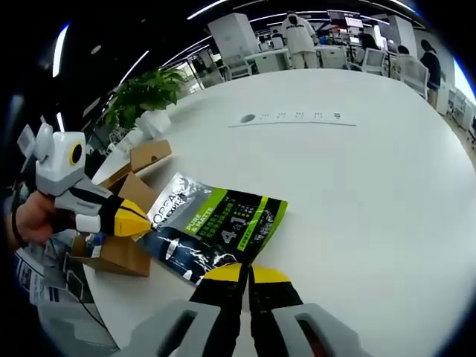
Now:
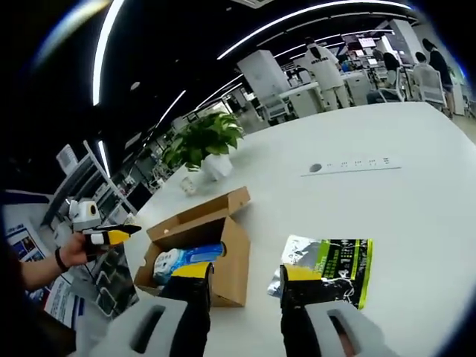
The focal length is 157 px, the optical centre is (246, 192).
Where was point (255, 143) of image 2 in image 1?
[201, 99]
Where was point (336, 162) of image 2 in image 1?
[273, 113]
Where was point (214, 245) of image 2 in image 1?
hidden
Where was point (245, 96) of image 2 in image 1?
[211, 57]
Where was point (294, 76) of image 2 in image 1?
[267, 42]
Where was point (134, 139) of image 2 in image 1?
[92, 105]
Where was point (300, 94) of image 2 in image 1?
[266, 57]
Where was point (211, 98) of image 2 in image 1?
[175, 59]
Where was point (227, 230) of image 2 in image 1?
[126, 186]
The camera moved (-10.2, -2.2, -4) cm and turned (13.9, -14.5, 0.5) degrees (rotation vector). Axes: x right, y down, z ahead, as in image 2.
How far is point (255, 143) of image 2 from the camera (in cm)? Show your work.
In image 1: (201, 99)
Lens distortion: too large to triangulate
Depth ≈ 90.9 cm
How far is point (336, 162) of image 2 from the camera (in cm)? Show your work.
In image 1: (273, 113)
Lens distortion: too large to triangulate
Depth ≈ 38.5 cm
